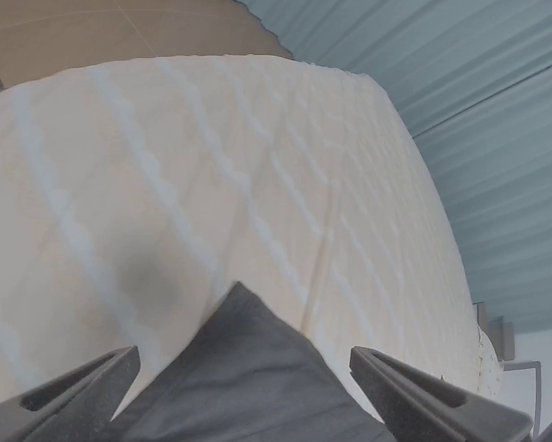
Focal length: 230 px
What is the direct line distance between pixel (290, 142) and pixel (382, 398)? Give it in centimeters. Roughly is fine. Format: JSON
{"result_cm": 31}
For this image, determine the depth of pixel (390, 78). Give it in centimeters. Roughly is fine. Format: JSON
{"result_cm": 124}
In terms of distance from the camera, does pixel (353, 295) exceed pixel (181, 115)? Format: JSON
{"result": true}
